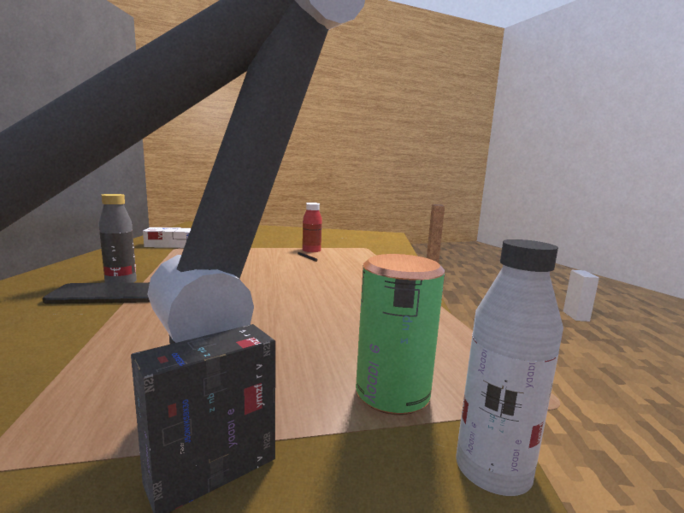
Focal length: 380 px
Query: Depth reading at the bottle @ x=312, y=228 (centimeters)? Answer in JSON.
Result: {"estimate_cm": 85.5}
Query: Which is closest to the camera between the spot at pixel x=526, y=393 and the can @ x=398, y=332? Answer in JSON.
Result: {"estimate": "spot at pixel x=526, y=393"}
Query: Which is farther from the spot the photo was taken from, the phone @ x=99, y=293 or the spot at pixel x=192, y=381? Answer in JSON.
Result: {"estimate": "phone @ x=99, y=293"}
Query: From the camera, how far is the spot at pixel x=262, y=358 (centimeters)? Answer in JSON.
Result: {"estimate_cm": 23.5}
Query: Length of the straight line joining the phone @ x=99, y=293 and the bottle @ x=312, y=228 (centimeters)? Answer in JSON.
Result: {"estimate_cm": 43.8}
